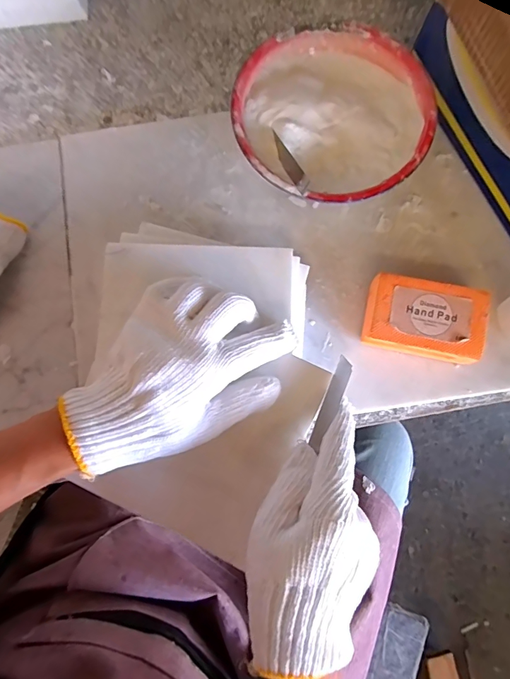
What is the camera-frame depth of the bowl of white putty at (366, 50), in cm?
36.0
